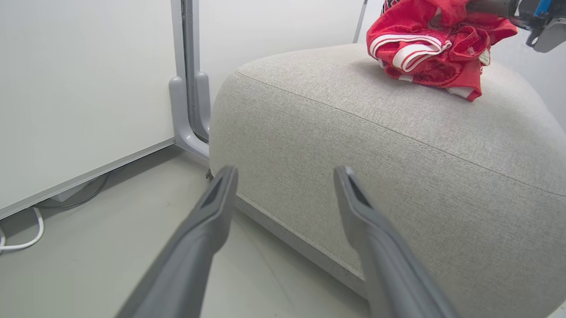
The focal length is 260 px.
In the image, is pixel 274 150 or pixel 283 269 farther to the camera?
pixel 283 269

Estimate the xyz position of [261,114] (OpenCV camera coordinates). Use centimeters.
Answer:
(-3.1, -6.7, 37.9)

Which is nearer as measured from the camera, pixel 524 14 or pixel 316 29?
pixel 524 14

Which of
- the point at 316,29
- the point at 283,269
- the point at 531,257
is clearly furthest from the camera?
the point at 316,29

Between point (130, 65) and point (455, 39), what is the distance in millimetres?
584

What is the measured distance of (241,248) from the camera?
0.521m

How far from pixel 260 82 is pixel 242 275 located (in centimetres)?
34.7

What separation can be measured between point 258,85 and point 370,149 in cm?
19.7

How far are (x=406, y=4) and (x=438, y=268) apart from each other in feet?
1.135

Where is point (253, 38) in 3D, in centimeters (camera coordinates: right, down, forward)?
(-8.9, -37.3, 78.1)

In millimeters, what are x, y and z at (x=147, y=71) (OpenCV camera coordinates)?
(-297, -193, 561)

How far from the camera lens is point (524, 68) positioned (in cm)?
95.7

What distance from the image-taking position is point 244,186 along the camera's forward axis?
45.9cm

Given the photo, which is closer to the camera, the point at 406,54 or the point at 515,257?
the point at 515,257

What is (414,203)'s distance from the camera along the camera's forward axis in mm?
276

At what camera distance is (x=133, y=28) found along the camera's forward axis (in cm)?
50.0

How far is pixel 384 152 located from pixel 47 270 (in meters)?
0.588

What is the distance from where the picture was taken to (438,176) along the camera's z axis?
26.1cm

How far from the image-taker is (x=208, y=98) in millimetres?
734

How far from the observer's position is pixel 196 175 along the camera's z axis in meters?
0.699

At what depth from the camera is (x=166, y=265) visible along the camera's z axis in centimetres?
6.5

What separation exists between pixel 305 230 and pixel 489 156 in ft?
0.853

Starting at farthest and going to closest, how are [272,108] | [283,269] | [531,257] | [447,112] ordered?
[283,269], [272,108], [447,112], [531,257]
